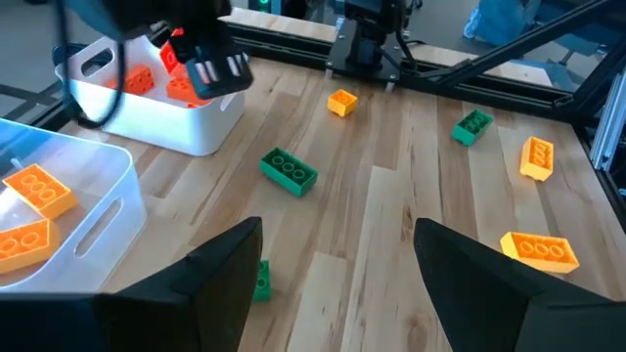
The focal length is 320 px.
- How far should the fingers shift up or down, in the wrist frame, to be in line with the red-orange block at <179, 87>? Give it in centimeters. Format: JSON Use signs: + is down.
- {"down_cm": -2.4}
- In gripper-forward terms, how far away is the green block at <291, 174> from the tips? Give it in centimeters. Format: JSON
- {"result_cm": 25.3}
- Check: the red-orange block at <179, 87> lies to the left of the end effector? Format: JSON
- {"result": true}
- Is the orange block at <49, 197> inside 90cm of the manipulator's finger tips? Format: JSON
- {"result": true}
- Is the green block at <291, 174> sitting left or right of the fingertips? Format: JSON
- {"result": "left"}
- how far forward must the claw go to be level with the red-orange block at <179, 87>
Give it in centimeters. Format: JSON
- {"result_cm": 36.9}
